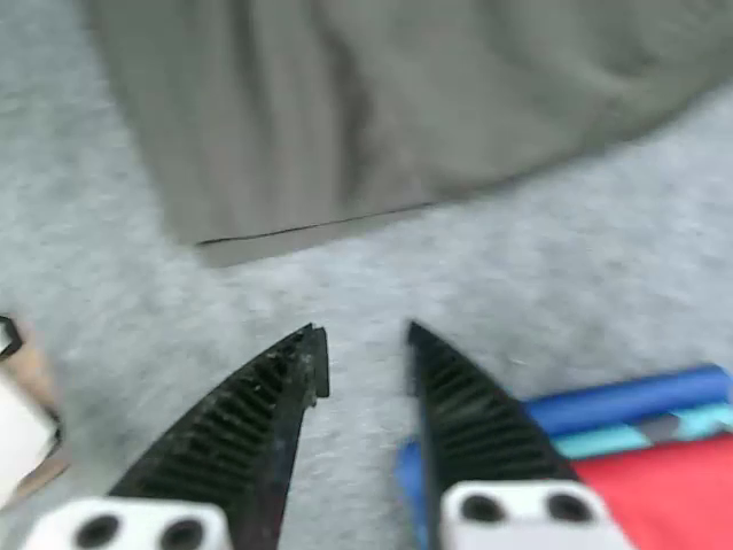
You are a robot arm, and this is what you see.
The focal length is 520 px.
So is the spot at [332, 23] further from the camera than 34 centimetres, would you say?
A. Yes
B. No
B
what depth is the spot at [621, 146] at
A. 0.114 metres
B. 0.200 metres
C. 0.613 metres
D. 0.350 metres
B
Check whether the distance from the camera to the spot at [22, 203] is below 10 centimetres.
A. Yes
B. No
B
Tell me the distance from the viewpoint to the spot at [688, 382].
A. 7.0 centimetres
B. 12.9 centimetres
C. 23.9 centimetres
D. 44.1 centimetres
C
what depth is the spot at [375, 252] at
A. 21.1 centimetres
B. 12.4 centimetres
A
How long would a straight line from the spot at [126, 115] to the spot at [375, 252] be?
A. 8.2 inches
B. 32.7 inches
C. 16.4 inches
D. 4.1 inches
D
